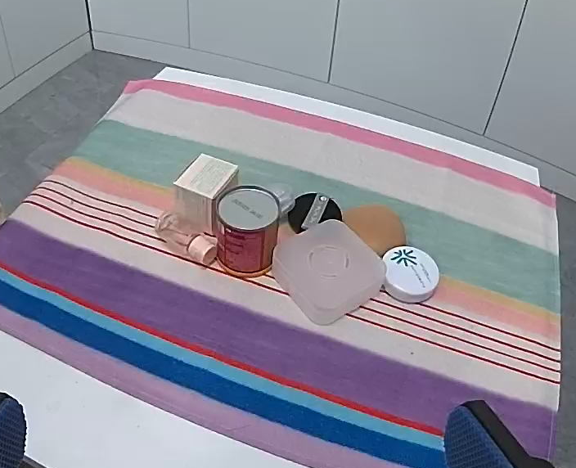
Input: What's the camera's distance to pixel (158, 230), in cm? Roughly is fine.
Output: 47 cm
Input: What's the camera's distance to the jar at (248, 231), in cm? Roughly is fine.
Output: 41 cm
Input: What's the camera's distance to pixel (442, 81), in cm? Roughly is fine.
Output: 128 cm
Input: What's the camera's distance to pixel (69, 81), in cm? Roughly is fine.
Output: 151 cm
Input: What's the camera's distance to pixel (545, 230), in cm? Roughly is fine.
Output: 53 cm
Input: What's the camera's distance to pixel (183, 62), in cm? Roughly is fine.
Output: 158 cm
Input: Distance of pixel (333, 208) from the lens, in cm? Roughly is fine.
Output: 51 cm
